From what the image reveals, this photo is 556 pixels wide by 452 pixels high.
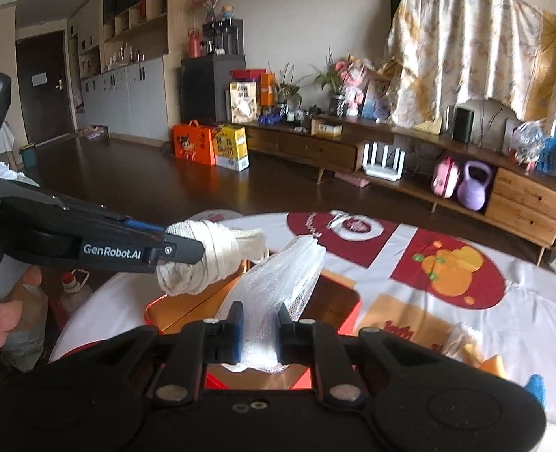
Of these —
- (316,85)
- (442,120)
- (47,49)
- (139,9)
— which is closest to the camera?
(442,120)

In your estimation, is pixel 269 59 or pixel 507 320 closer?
pixel 507 320

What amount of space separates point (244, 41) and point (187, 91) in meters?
0.67

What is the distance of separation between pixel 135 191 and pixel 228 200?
2.455 feet

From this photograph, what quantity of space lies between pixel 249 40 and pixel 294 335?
102.88 inches

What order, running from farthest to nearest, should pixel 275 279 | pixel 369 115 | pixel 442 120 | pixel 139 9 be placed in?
pixel 139 9 → pixel 369 115 → pixel 442 120 → pixel 275 279

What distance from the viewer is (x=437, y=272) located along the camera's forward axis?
0.45 meters

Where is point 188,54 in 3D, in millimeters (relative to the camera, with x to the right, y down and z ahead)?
(-795, -1602, 2299)

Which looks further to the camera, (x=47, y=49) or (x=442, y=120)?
(x=47, y=49)

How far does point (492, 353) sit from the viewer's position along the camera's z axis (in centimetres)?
29.5

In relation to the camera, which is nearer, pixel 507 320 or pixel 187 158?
pixel 507 320

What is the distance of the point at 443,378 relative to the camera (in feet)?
0.18

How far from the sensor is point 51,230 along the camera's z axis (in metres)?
0.09

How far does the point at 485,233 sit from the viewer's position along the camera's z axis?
1.41 metres

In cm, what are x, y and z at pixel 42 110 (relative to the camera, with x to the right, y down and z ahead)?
(-397.0, -207.0, 354.4)

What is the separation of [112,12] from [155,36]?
42.94 inches

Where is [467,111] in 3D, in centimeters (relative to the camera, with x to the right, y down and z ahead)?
(113.6, -69.1, 139.2)

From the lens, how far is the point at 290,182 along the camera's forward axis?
2.01 metres

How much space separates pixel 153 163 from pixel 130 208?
0.84 m

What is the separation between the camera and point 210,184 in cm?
200.4

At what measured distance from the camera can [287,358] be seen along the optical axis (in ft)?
0.32

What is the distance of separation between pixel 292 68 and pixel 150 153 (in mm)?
1607

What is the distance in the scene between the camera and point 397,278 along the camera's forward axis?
1.440 feet
